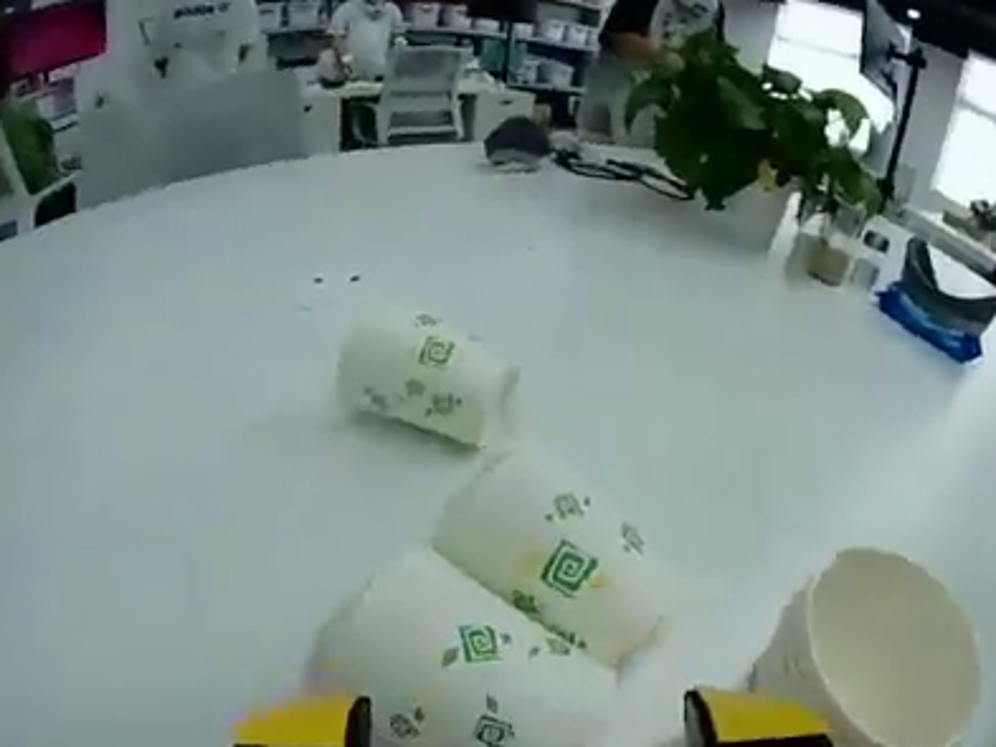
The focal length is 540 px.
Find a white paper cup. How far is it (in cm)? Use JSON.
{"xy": [525, 525], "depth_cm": 18.7}
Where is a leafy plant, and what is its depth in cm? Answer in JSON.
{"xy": [733, 130], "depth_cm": 55.8}
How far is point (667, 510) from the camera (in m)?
0.285
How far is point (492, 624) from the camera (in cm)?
15.7
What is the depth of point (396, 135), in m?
2.423
